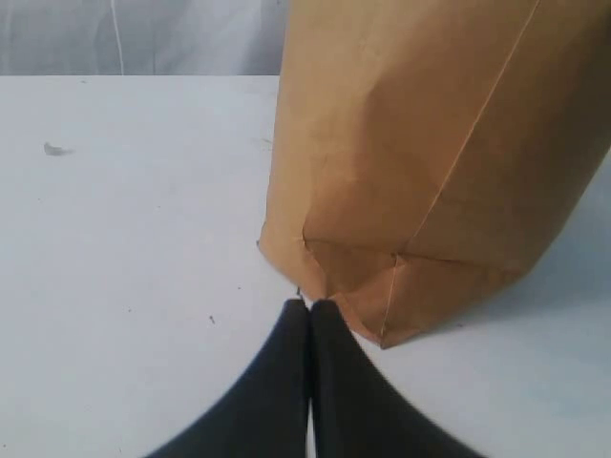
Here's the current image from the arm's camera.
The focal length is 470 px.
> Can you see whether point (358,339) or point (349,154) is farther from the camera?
point (358,339)
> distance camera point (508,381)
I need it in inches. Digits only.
12.2
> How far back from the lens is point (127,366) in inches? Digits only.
11.0
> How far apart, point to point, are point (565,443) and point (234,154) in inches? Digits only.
15.5
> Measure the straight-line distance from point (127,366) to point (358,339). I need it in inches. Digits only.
5.8
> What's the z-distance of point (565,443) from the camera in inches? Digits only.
10.9
